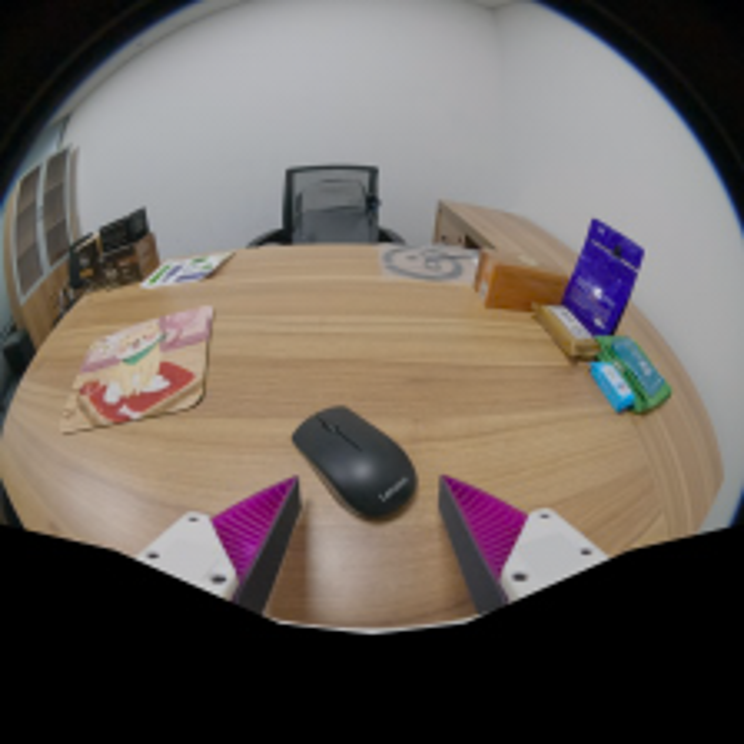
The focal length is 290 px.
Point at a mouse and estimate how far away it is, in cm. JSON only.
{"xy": [370, 473], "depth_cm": 18.9}
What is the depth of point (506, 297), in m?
0.41
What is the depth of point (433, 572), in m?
0.16
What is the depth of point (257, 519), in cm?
10.8
